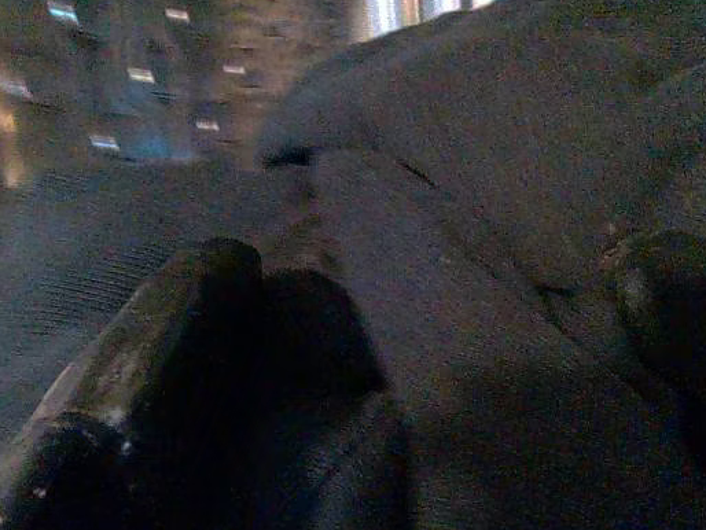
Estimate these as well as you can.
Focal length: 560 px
* **estimated depth of the point at (452,488) (centimeters):** 7.1
* **estimated depth of the point at (620,24) (centimeters):** 12.0
* **estimated depth of the dark garment at (541,224) (centimeters):** 9.9
